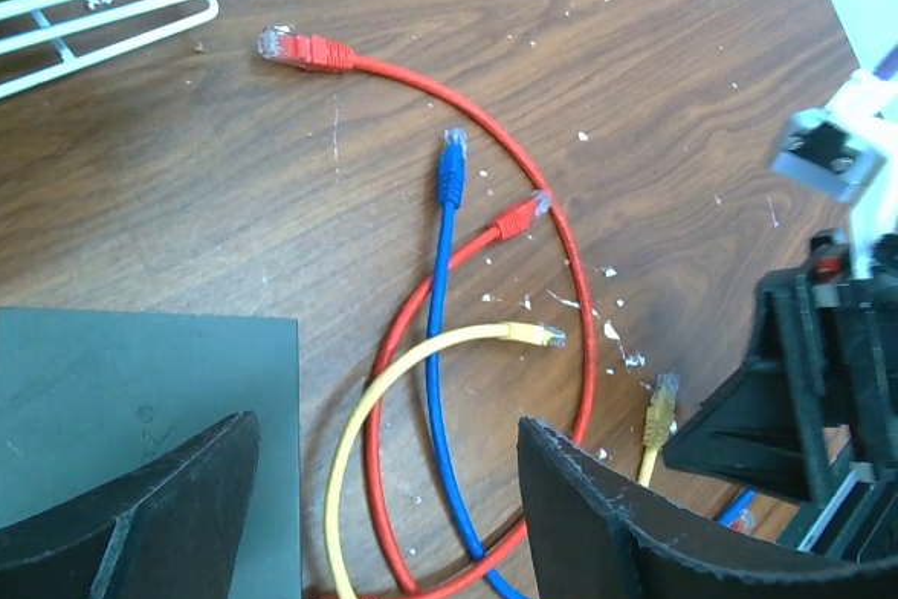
Query: If the red connector seen at (306, 51) were slid straight up to the top edge of the photo, would it still be in the right half?
Result: no
Query: Suppose something hits the yellow plug seen at (658, 424) on the side opposite the red connector seen at (306, 51). Does the yellow plug seen at (658, 424) move right or left in the image?
Result: left
